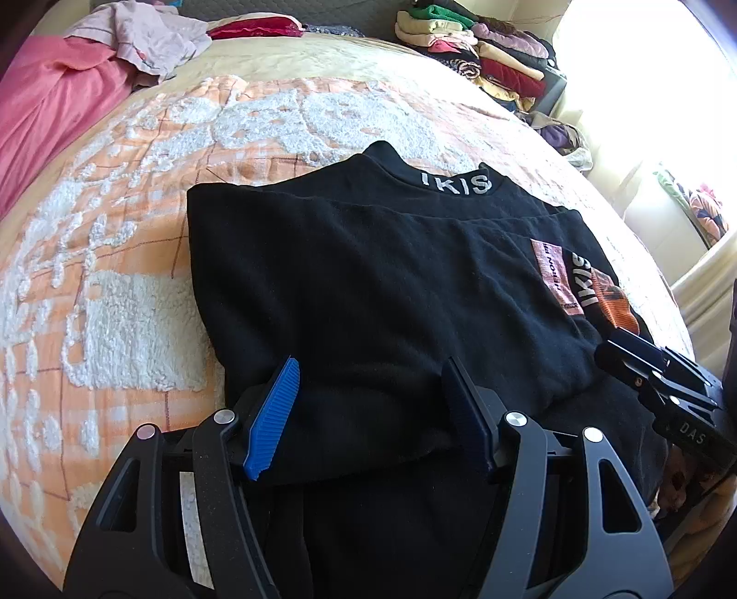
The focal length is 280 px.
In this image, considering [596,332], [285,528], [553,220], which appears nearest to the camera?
[285,528]

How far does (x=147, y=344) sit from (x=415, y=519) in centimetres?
14.8

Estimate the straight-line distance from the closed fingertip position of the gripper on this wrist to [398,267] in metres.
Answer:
0.051

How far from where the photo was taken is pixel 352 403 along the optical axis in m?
0.100

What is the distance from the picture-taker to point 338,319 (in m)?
0.120

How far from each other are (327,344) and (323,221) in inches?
2.50

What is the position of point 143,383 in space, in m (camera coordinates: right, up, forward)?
(-0.107, -0.043, 0.099)

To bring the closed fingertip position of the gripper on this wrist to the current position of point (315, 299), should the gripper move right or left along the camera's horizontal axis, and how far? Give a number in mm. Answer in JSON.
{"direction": "left", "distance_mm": 23}

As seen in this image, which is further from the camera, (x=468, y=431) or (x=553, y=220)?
(x=553, y=220)

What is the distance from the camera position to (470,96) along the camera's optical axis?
611 mm

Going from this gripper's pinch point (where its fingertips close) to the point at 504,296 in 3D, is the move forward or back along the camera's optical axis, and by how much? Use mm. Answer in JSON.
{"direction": "forward", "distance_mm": 23}

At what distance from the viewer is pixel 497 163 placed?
1.095 feet

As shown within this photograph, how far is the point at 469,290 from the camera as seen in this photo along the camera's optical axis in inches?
5.95

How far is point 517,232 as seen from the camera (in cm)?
21.3

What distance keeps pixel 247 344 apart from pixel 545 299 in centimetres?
18.2

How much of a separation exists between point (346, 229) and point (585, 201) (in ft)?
1.617

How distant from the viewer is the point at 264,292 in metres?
0.118

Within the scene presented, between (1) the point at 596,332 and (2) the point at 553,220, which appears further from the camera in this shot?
(2) the point at 553,220

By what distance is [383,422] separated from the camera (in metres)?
0.097

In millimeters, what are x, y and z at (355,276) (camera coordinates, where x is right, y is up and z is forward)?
(-6, 8, 131)

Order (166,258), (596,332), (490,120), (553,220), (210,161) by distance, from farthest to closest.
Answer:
(490,120), (553,220), (210,161), (596,332), (166,258)

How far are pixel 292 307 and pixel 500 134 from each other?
529 mm

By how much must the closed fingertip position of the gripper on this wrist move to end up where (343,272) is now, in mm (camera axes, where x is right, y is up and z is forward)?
(-11, 45, 0)

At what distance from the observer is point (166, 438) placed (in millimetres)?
63

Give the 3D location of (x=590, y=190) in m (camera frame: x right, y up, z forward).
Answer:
(0.485, 0.223, 0.447)

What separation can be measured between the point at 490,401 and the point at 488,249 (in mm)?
122
